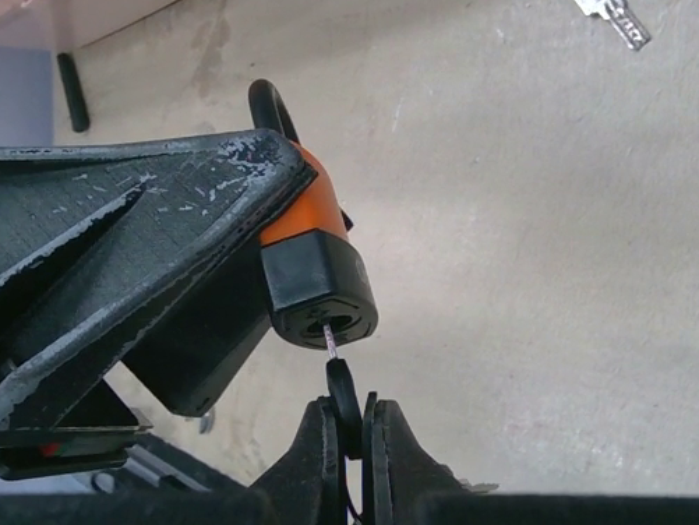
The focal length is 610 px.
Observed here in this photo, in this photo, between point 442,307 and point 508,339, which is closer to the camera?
point 508,339

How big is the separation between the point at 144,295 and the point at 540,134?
8.34 inches

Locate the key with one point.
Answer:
[343,393]

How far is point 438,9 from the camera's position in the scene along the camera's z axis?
313 mm

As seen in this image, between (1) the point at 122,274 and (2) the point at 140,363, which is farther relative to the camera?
(2) the point at 140,363

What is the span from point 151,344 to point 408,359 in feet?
0.607

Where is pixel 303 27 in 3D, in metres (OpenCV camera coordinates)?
(-0.028, -0.145, 0.383)

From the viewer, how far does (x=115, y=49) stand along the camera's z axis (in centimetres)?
54.7

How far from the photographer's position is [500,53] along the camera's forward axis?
291 mm

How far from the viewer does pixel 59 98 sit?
25.04 inches

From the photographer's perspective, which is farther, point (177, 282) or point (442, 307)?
point (442, 307)

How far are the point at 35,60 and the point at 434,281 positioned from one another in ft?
1.771

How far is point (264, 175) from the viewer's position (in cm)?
13.3

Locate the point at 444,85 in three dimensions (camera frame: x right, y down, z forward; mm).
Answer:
(49, -90, 314)

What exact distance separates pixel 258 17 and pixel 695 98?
0.921ft

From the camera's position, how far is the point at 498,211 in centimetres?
29.5

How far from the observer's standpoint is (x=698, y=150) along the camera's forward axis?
234 mm

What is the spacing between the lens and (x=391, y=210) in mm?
340
